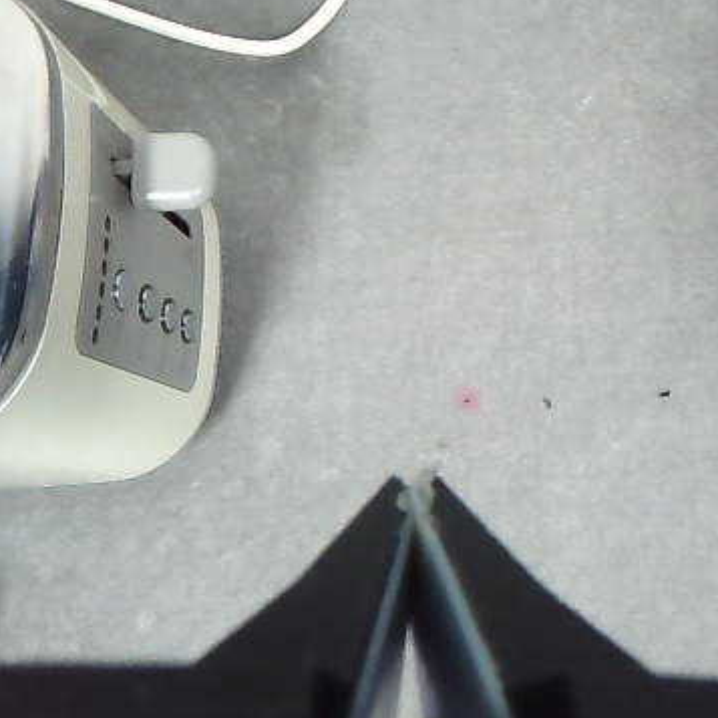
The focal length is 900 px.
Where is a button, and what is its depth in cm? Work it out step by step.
Pixel: (171, 171)
Opposite edges: (166, 133), (166, 210)
Size in the image = 210 - 133 = 77 px
Real size ≈ 2.6 cm
Distance = focal length * real size / size in the image = 900 * 2.6 / 77 = 30.4 cm
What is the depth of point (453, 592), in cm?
9.5
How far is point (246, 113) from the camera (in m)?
0.456
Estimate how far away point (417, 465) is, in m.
0.413
